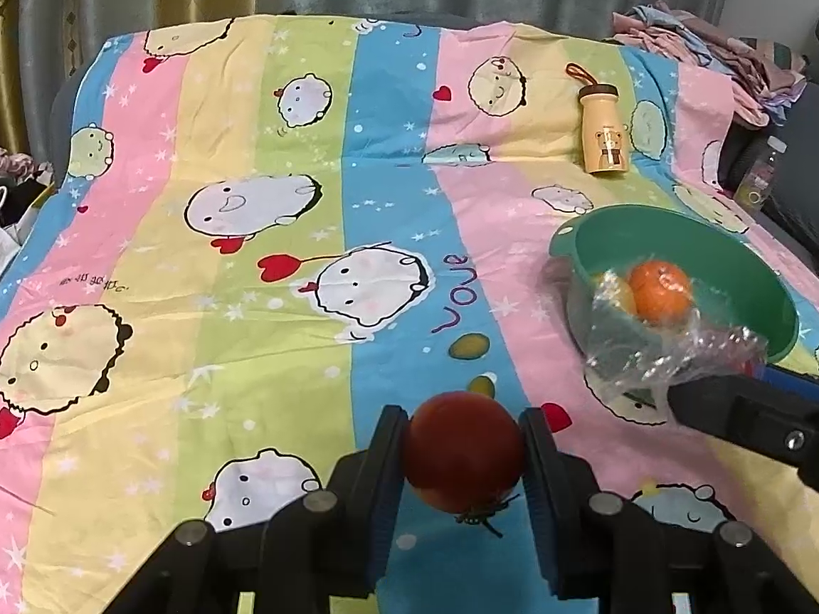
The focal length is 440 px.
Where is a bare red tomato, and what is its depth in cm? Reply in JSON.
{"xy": [464, 447], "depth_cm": 10.4}
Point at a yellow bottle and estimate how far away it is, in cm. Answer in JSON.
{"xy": [600, 141], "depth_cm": 58.9}
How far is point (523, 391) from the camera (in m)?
0.304
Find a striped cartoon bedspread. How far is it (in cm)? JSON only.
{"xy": [240, 343], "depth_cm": 29.7}
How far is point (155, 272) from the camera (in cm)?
33.9
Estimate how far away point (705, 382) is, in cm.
10.0
